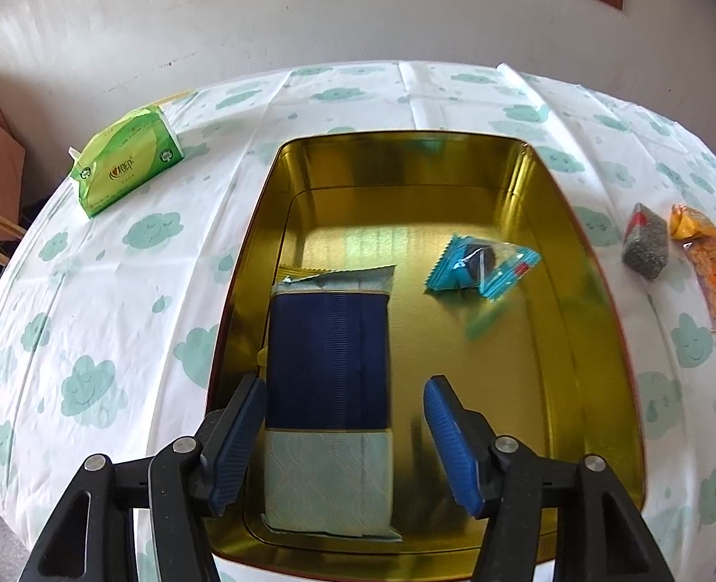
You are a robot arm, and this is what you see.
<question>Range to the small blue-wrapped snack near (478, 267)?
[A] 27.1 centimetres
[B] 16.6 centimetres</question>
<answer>B</answer>
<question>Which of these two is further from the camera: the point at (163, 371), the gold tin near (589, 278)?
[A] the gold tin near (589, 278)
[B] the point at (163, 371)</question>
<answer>B</answer>
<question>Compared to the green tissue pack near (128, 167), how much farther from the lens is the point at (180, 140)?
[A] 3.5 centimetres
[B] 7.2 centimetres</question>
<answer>B</answer>
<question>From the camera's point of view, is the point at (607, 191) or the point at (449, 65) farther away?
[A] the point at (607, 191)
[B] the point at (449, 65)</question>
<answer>B</answer>
